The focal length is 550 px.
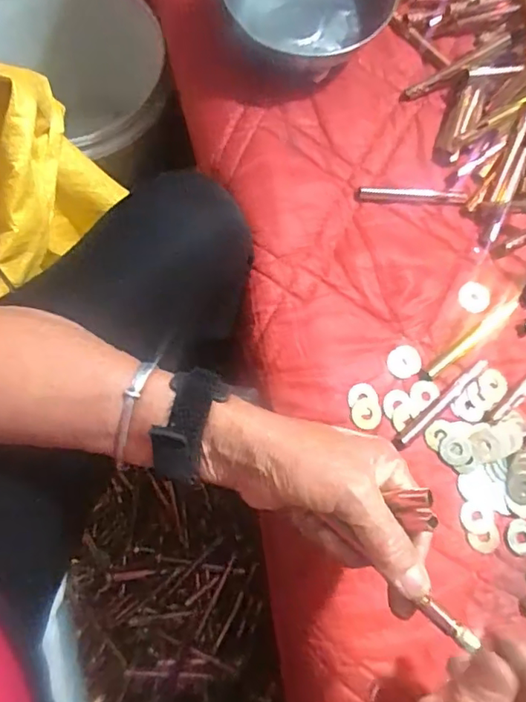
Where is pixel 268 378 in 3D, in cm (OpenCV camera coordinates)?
(0.4, 2.0, 40.2)

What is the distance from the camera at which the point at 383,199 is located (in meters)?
0.440

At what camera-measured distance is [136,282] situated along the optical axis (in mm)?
406

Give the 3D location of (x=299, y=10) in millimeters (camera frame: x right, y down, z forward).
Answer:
(33, -310, 478)

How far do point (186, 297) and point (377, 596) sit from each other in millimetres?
243

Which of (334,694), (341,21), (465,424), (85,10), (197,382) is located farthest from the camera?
(85,10)

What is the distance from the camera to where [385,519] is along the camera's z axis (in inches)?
11.28

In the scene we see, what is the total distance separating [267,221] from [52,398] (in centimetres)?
20.2

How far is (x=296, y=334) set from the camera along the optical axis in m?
0.401

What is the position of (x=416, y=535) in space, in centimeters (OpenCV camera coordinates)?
(8.1, 9.7, 29.8)

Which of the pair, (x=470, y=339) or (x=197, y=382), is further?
(x=470, y=339)

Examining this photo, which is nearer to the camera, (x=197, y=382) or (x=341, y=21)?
(x=197, y=382)

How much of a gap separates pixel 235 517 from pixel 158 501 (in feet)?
0.340

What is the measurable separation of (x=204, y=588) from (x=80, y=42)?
0.773 m

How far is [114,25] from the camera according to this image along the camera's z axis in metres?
0.738

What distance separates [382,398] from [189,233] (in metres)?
0.185

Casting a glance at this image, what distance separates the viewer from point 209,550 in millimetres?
669

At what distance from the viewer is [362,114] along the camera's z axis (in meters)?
0.463

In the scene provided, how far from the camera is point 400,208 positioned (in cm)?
44.0

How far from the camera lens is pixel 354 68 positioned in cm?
45.6

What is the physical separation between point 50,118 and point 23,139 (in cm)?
6.4

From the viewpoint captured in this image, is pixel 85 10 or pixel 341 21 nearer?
pixel 341 21

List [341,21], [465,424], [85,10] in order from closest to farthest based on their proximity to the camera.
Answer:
[465,424]
[341,21]
[85,10]
